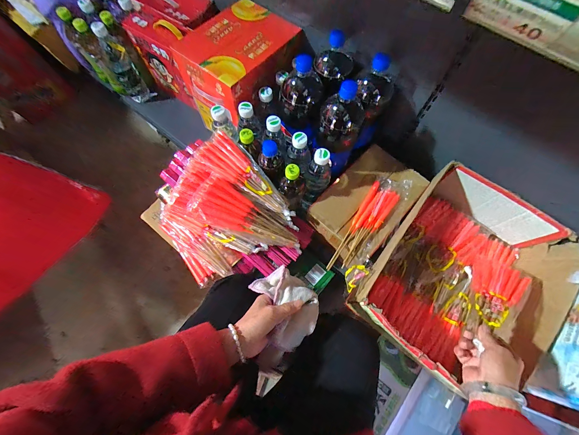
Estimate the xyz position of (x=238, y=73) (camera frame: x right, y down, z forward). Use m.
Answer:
(-0.122, -0.344, 0.591)

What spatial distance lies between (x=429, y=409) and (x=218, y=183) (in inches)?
32.38

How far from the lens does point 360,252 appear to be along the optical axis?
0.55 metres

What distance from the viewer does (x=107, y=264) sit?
0.85m

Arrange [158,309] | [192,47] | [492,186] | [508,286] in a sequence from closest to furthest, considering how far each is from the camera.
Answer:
1. [508,286]
2. [492,186]
3. [192,47]
4. [158,309]

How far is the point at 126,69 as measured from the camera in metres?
0.83

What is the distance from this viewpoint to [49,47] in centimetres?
82.5

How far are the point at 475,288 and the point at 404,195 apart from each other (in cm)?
23.6

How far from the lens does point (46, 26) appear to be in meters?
0.84

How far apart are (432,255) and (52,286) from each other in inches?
43.57

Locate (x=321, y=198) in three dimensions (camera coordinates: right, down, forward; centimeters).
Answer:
(7.7, -4.5, 60.1)

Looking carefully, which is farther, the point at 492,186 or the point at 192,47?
the point at 192,47

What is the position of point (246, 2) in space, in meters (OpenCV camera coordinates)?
(-0.115, -0.572, 0.657)

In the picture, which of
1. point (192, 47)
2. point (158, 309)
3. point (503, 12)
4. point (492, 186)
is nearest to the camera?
point (503, 12)

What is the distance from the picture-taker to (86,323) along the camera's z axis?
880 mm

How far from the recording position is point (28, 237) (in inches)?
24.44

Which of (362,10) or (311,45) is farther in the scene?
(311,45)

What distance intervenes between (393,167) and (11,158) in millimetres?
787

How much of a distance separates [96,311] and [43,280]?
22.5cm

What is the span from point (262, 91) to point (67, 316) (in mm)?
965

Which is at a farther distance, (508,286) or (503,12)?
(508,286)

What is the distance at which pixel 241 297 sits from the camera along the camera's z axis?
0.50 meters

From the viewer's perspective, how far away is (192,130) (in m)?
1.22
